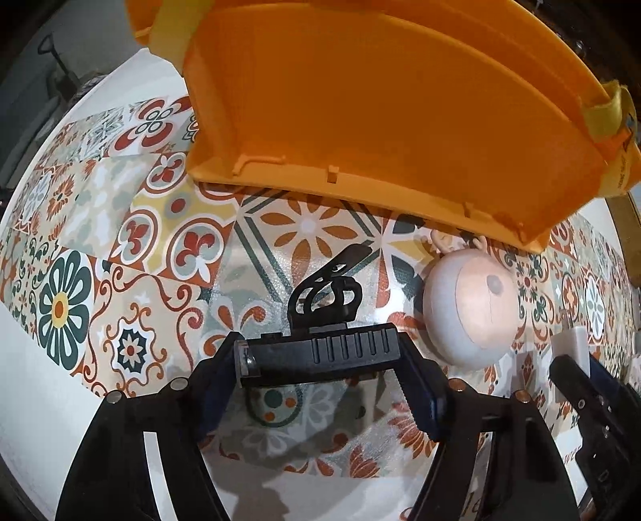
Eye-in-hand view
1. Distance between the black bike light seen at (319, 353) and pixel (107, 312) please
A: 50.9 cm
B: 26.8 cm
C: 14.2 cm
D: 96.4 cm
C: 14.2 cm
2. Looking at this photo, what's the depth of pixel (107, 312)?
A: 7.1 cm
B: 11.7 cm
B: 11.7 cm
3. Give the depth of the black bike light seen at (319, 353) relative to the camera.
A: 13.6 cm
B: 6.8 cm
C: 9.6 cm
C: 9.6 cm
4. Which is at less depth: pixel (273, 410) or pixel (355, 228)?
A: pixel (273, 410)
B: pixel (355, 228)
A: pixel (273, 410)
5. between pixel (373, 348) and pixel (470, 216) which is further from camera
A: pixel (373, 348)
B: pixel (470, 216)
B: pixel (470, 216)
6. closer to camera: pixel (173, 293) or pixel (457, 153)?
A: pixel (173, 293)
B: pixel (457, 153)
B: pixel (457, 153)
